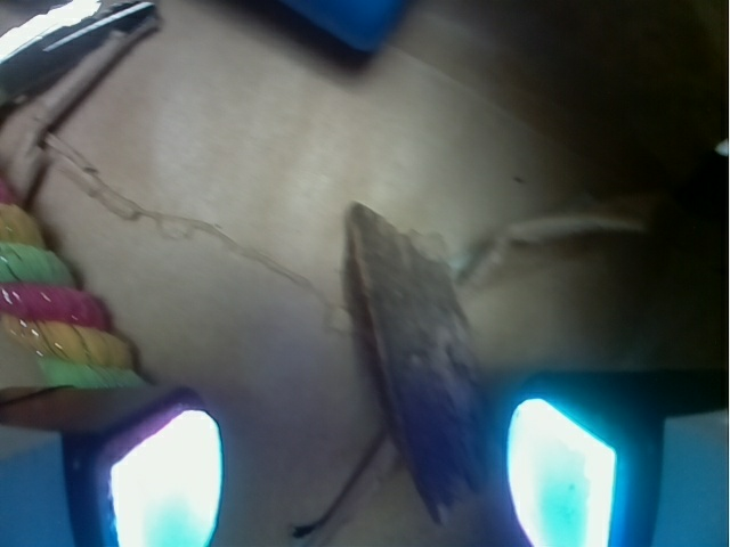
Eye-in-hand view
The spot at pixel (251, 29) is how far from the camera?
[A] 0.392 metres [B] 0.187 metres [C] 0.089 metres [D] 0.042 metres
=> [C] 0.089 metres
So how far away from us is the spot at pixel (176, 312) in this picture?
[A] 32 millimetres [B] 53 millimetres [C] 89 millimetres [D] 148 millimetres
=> [C] 89 millimetres
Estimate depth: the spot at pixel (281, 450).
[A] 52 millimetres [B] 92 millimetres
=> [B] 92 millimetres
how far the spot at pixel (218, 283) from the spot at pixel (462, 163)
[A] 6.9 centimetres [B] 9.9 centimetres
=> [A] 6.9 centimetres
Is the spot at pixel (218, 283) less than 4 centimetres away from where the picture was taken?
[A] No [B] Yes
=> [A] No
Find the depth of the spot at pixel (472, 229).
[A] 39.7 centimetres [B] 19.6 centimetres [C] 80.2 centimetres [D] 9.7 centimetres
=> [D] 9.7 centimetres
